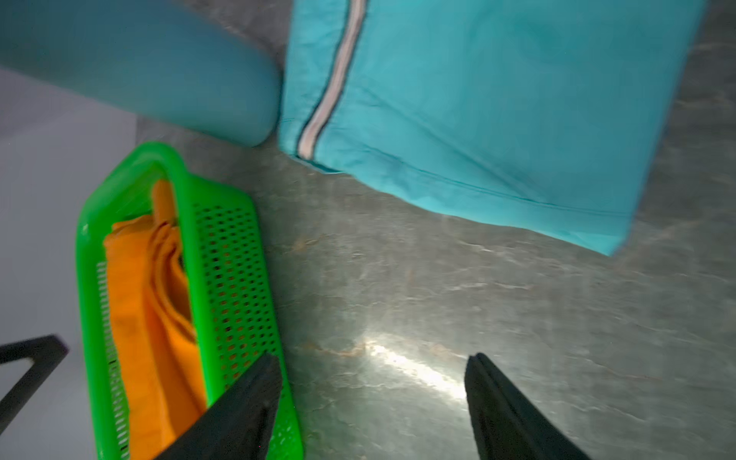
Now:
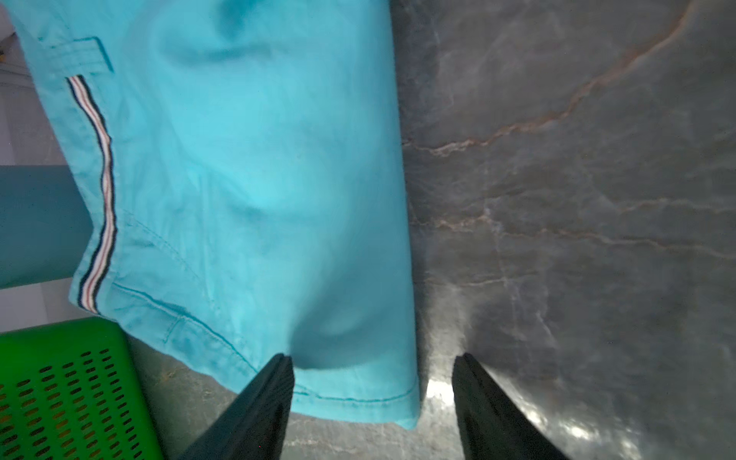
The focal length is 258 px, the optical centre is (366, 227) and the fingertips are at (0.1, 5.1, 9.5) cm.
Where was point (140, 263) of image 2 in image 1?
[361, 119]
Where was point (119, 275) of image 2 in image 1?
[339, 125]
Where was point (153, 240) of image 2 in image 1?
[381, 102]
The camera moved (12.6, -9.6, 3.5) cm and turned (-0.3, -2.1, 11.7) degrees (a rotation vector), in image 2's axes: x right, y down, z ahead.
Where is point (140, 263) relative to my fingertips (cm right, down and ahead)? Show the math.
Same point in image 1: (361, 119)
Lens distortion: small
Corrected for the turn = (361, 119) rotated by (0.3, 2.1, -11.7) degrees = (348, 120)
Shift in x = 348 - 140 = 208 px
Pixels from centre = 348 - 366 = -18 px
Depth = (focal length × move right - pixels from centre × move ahead) / shift = (258 × 12.6 - (-18) × 3.5) / 208 = (3250.8 - (-63)) / 208 = 3313.8 / 208 = 15.9 cm
Right of the camera = (x - centre x) × depth / focal length = (140 - 366) × 15.9 / 258 = -13.9 cm
Down from the camera = (y - centre y) × depth / focal length = (263 - 227) × 15.9 / 258 = 2.2 cm
From the fingertips = (right, down, depth) - fingertips = (-13.9, 2.2, 15.9) - (0.1, 5.1, 9.5) = (-14.0, -2.9, 6.4) cm
If I closed now, would that point be between the fingertips? no
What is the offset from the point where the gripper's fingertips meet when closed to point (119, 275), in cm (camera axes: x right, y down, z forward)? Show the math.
Same point in image 1: (339, 125)
Lens distortion: small
Corrected for the turn = (339, 125) rotated by (0.3, 2.1, -11.7) degrees = (328, 131)
Shift in x = 328 - 119 = 209 px
Pixels from centre = 328 - 366 = -38 px
Depth = (focal length × move right - pixels from centre × move ahead) / shift = (258 × 12.6 - (-38) × 3.5) / 209 = (3250.8 - (-133)) / 209 = 3383.8 / 209 = 16.2 cm
Right of the camera ≈ -15.6 cm
Down from the camera ≈ 2.8 cm
From the fingertips = (right, down, depth) - fingertips = (-15.6, 2.8, 16.2) - (0.1, 5.1, 9.5) = (-15.7, -2.3, 6.7) cm
If I closed now, would that point be between the fingertips? no
